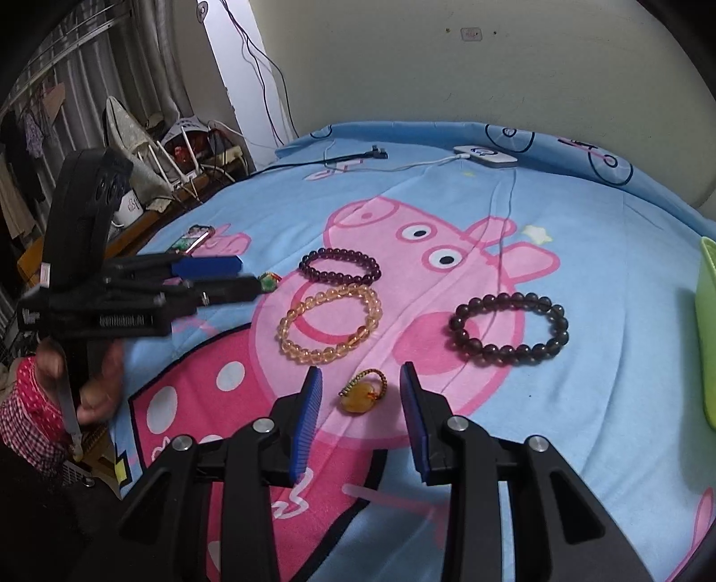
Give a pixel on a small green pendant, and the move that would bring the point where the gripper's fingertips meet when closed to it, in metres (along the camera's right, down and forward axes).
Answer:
[269, 282], offset (-0.073, -0.055, 0.080)

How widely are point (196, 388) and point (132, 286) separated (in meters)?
0.085

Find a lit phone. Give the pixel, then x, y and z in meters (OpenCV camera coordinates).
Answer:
(193, 237), at (-0.243, -0.099, 0.338)

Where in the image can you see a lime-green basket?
(707, 331)

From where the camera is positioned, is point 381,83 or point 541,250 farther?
point 381,83

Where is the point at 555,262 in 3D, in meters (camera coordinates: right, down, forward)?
(0.146, -0.033, 0.166)

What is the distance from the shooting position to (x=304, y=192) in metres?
0.353

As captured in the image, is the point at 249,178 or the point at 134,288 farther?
the point at 249,178

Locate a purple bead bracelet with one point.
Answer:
[340, 253]

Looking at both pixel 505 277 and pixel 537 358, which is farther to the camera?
pixel 505 277

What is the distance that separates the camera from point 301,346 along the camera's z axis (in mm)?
166

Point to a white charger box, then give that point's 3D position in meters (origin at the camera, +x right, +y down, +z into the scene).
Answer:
(486,157), at (0.175, -0.206, 0.311)

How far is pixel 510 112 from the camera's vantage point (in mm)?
287

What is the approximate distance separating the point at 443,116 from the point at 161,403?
1.768ft

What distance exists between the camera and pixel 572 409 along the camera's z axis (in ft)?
0.318

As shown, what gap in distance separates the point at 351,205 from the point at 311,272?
11.6cm

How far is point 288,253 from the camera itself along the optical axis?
248 millimetres

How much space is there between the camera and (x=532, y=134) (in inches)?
10.72

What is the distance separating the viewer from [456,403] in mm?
120

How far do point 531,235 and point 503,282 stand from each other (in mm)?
69

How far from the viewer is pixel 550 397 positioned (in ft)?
0.348

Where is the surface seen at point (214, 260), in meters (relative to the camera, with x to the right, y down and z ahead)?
(-0.117, -0.037, 0.198)

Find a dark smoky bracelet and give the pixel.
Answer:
(509,300)
